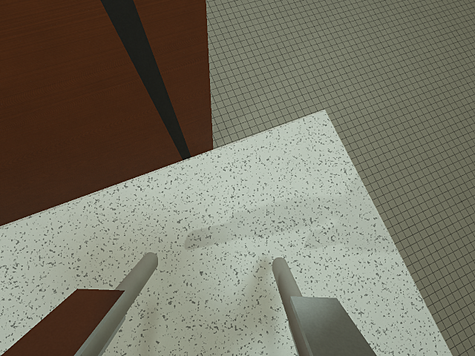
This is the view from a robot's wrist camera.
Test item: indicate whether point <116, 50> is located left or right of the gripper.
left
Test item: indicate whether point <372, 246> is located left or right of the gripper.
right
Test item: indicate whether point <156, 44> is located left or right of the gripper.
left
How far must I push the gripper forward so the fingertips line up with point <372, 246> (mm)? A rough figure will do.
27
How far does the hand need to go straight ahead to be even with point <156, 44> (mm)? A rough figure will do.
324
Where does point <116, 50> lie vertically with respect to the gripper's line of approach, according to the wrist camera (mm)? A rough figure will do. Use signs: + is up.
+231
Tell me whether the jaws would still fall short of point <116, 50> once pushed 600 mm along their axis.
No.
